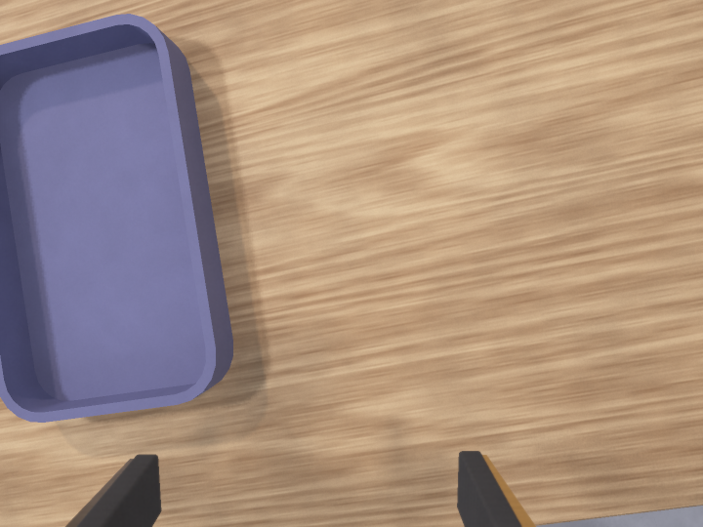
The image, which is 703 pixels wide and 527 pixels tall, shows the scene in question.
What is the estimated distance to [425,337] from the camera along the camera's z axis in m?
0.264

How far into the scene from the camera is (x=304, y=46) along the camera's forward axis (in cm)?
27.3

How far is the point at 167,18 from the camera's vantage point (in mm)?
285

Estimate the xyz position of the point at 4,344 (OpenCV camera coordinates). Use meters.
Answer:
(-0.217, 0.050, 0.276)

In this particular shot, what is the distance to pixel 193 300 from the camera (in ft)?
0.918

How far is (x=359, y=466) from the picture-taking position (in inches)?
10.62

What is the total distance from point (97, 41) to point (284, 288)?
0.632 ft

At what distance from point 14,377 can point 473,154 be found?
0.316m

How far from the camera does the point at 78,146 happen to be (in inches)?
11.41

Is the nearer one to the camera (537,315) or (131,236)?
(537,315)

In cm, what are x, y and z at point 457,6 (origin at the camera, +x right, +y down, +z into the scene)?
(6.3, -15.2, 26.1)

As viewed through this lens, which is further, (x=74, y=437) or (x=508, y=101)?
(x=74, y=437)

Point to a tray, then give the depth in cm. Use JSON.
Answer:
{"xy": [104, 226], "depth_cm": 28.8}

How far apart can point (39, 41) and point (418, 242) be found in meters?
0.260

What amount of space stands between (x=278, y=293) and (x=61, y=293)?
148 mm

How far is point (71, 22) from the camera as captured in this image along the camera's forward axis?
0.294 metres

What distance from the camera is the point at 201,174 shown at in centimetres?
27.4
